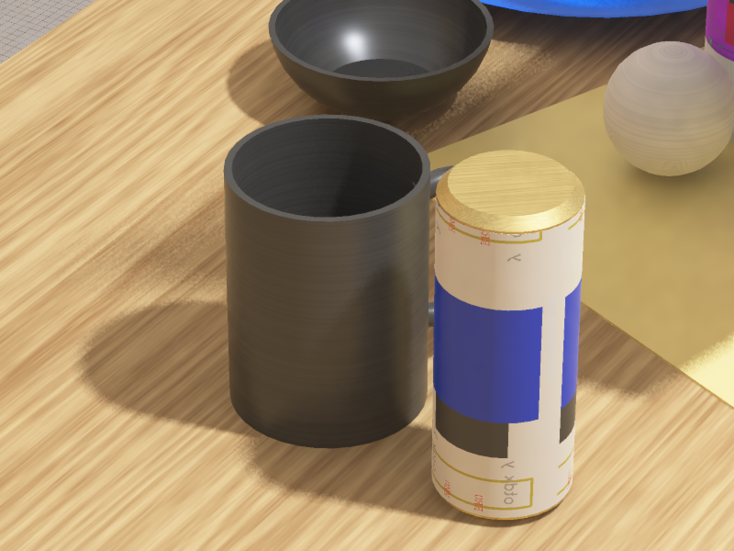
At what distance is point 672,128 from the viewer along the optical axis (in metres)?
1.36

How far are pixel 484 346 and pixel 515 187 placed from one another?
58 millimetres

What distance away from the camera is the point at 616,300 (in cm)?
131.1

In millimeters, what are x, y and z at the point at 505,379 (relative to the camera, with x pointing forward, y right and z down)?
(1148, 50, 37)

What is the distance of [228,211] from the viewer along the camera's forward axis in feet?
3.94

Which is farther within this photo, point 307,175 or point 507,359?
point 307,175

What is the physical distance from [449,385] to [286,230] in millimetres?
83

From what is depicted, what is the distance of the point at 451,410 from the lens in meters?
1.17

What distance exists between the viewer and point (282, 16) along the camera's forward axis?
4.752ft

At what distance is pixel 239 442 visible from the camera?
1.23 m

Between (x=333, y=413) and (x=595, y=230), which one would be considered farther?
(x=595, y=230)

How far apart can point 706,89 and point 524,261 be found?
265mm

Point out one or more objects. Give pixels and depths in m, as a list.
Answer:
- bowl [381,51]: 1.476 m
- ball [669,108]: 1.356 m

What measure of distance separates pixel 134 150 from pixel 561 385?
32.2 centimetres

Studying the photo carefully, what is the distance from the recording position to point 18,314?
130.4cm

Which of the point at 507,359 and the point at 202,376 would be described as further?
the point at 202,376

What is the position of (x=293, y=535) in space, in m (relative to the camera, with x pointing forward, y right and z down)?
(1.181, -0.027, 0.096)

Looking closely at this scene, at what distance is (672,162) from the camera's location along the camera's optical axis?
136.8 centimetres
